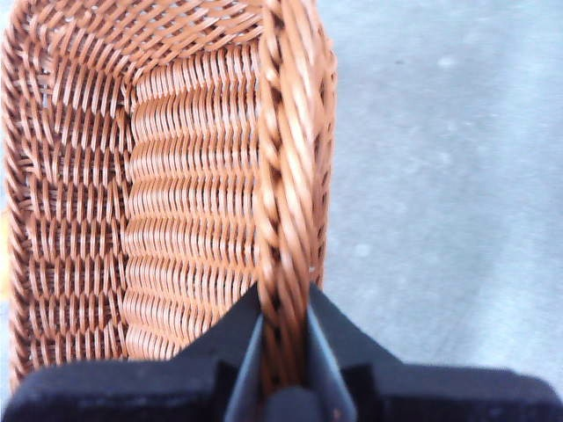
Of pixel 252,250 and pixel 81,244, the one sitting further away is pixel 81,244.
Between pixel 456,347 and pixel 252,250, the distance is 20.4 cm.
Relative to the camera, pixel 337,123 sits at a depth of 36.4 cm.
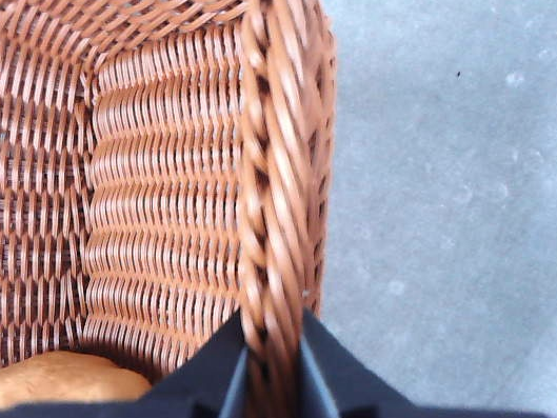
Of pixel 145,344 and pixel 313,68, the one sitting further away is pixel 145,344.
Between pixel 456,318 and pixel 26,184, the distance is 27.2 cm.
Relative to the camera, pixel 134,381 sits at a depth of 18.7 cm.
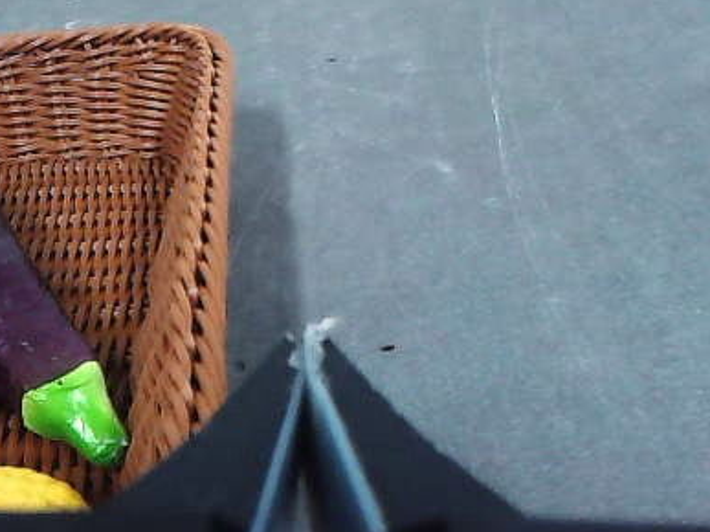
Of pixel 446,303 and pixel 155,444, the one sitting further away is pixel 446,303.
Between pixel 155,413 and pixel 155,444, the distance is 1.1 cm.
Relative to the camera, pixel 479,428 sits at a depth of 27.2 cm.
